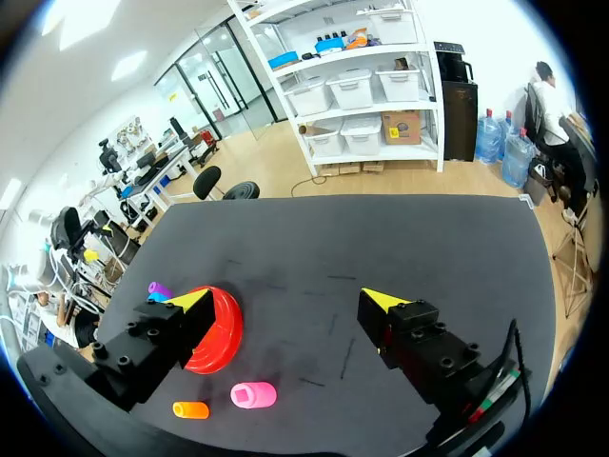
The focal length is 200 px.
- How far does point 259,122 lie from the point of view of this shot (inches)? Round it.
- 137 inches.
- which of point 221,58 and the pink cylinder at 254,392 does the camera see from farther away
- Point 221,58.
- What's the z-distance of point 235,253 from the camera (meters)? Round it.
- 0.41 meters.
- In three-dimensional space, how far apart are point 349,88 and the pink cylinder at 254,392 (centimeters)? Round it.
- 140 centimeters.
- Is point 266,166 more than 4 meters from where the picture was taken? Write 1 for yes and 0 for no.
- 0
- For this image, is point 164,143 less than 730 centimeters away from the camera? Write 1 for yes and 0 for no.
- 1
